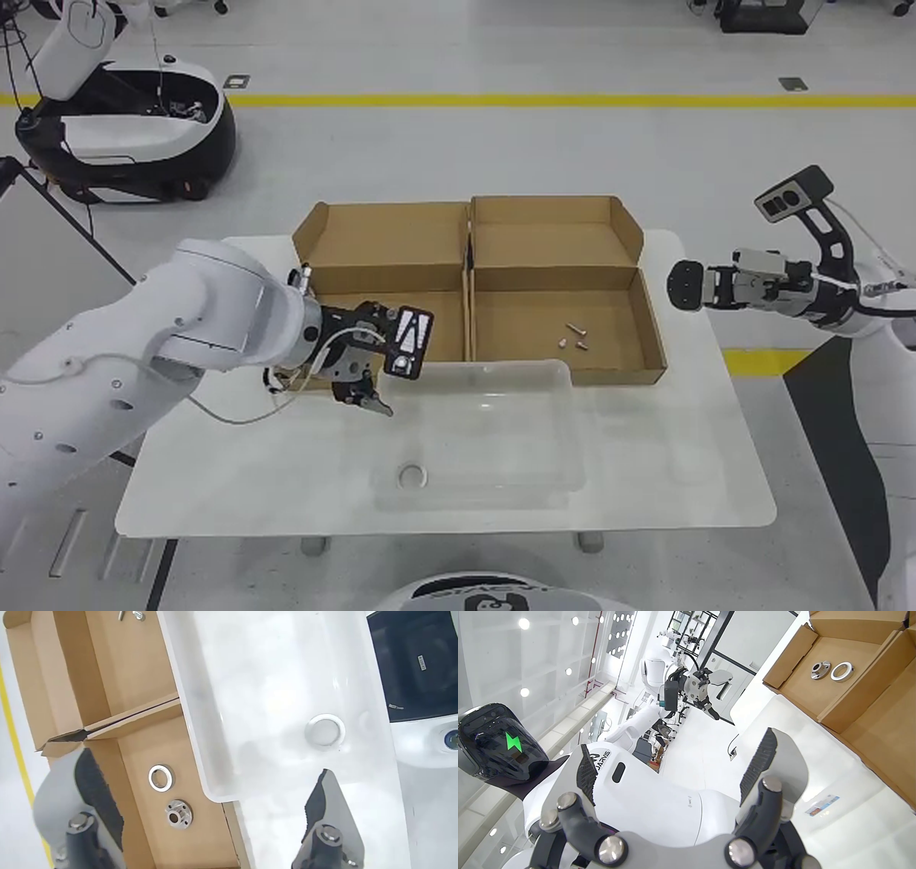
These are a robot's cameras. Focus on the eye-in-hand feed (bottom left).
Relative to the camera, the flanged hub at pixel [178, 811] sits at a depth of 40.0 centimeters.
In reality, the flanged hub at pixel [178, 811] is 4.9 centimeters wide.
